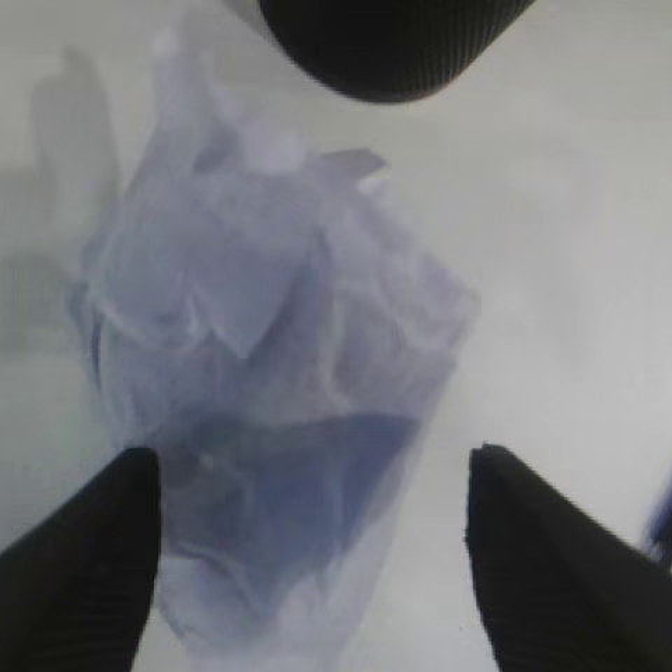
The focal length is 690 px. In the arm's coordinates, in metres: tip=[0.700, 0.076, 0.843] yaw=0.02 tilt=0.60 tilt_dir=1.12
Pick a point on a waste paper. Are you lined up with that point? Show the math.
Waste paper: pixel (273, 380)
Going straight down, the gripper lands at: (304, 490)
Offset right in the picture ≈ -0.009 m
Offset up in the picture ≈ 0.019 m
Picture right, in the arm's axes = (cos(yaw), sin(yaw)) = (cos(0.02), sin(0.02)) = (1.000, 0.020)
Picture up, in the arm's axes = (-sin(yaw), cos(yaw)) = (-0.020, 1.000)
Move = offset right · picture right + offset up · picture up = -0.009 · (1.000, 0.020) + 0.019 · (-0.020, 1.000) = (-0.009, 0.019) m
New position = tip + move = (0.700, 0.076) + (-0.009, 0.019) = (0.691, 0.095) m
Length of the move = √((-0.009)² + 0.019²) = 0.021 m
Lined up (within 0.02 m)? 0.021 ≥ 0.02, so no
